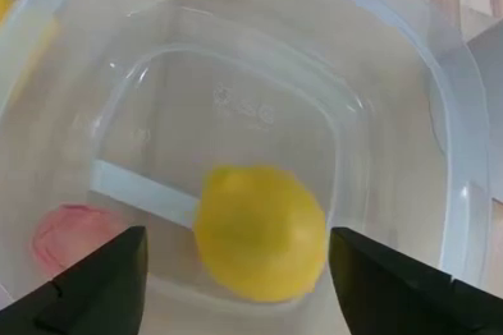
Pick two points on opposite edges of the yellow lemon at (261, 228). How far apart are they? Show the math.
Actual size ≈ 4.7 cm
Endpoints: (261, 165), (261, 302)
Size in pixels = 302 - 165 = 137 px
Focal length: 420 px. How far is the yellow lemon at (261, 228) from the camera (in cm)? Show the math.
Depth = focal length × actual size / size in pixels = 420 × 4.7 / 137 = 14.4 cm
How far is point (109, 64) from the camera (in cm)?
17.2
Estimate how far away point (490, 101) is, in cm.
19.0
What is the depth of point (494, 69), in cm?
18.9
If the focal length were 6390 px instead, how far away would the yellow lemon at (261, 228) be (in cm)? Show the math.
Depth = focal length × actual size / size in pixels = 6390 × 4.7 / 137 = 219.2 cm
